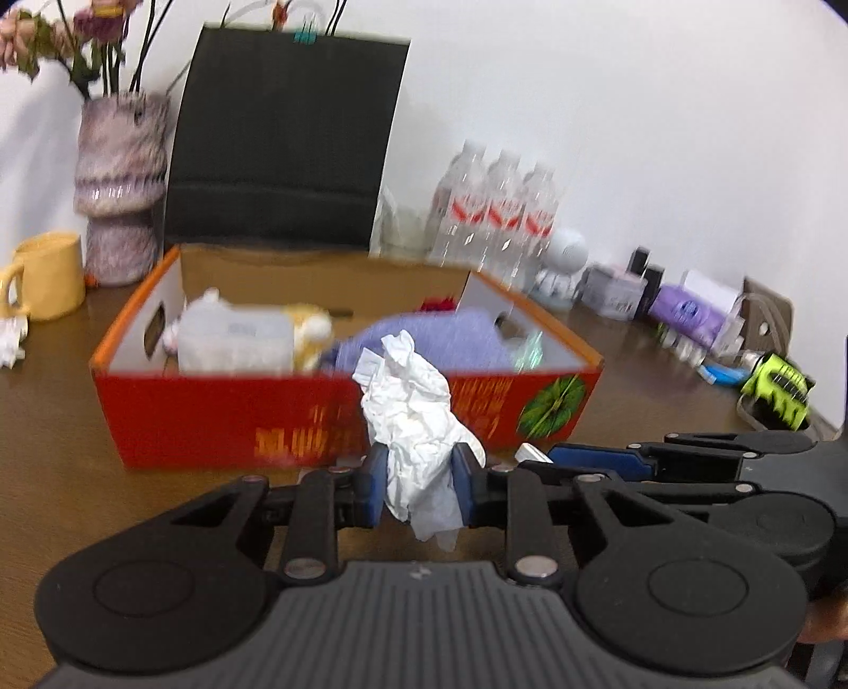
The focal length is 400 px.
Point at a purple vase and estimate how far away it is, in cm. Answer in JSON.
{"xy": [122, 164], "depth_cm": 31.7}
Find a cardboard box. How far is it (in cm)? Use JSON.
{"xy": [166, 420], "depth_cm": 17.5}
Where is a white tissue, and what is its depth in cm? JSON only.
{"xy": [404, 393], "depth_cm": 16.4}
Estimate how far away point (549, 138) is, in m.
0.57
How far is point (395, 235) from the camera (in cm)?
55.7
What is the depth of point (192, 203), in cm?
37.9
